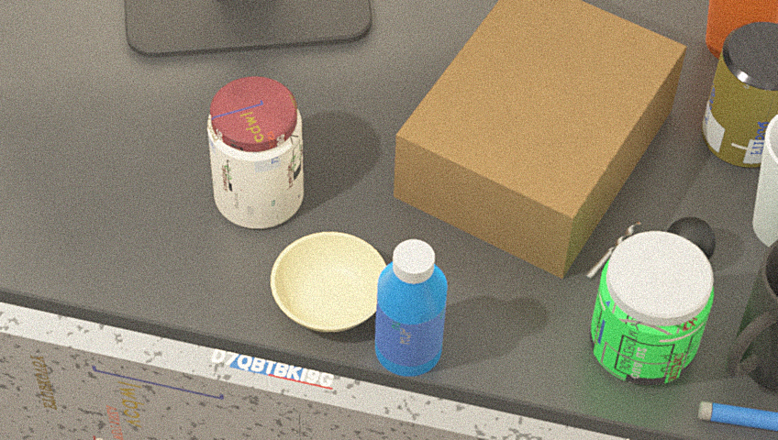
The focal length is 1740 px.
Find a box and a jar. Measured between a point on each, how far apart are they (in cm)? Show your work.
Box: pixel (538, 126), depth ≈ 139.5 cm
Jar: pixel (651, 308), depth ≈ 127.8 cm
Offset across the image ≈ 15.7 cm
Depth offset = 139.5 − 127.8 = 11.7 cm
Distance = √(offset across the image² + depth offset²) = √(15.7² + 11.7²) = 19.6 cm
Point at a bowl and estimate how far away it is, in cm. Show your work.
Pixel: (327, 280)
Edge pixels: (315, 329), (336, 233)
Size in the image = √((336 − 315)² + (329 − 233)²) = 98 px
Real size ≈ 8.2 cm
Distance = focal length × real size / size in the image = 1740 × 8.2 / 98 = 145.6 cm
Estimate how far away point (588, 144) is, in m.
1.39
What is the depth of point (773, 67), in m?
1.40
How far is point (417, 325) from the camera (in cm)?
129.6
